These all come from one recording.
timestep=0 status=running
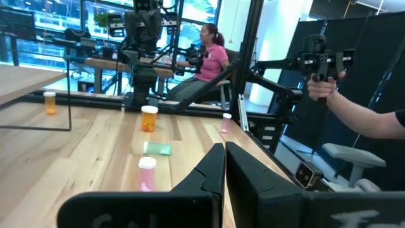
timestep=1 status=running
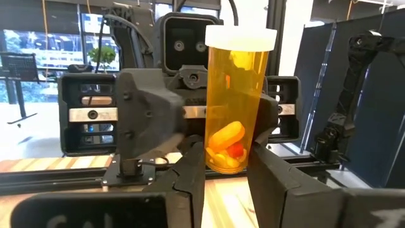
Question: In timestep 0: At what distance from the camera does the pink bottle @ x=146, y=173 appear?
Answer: 0.3 metres.

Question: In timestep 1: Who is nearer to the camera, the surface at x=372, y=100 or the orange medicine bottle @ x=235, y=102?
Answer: The orange medicine bottle @ x=235, y=102.

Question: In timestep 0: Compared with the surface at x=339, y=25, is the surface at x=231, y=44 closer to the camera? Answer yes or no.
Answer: No.

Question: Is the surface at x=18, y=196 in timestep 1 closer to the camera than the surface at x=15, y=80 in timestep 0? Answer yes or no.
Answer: No.

